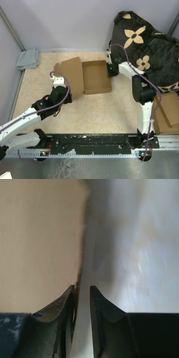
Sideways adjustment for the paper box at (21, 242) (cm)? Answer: 6.6 centimeters left
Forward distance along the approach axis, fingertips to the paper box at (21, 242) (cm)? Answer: 4.7 centimeters
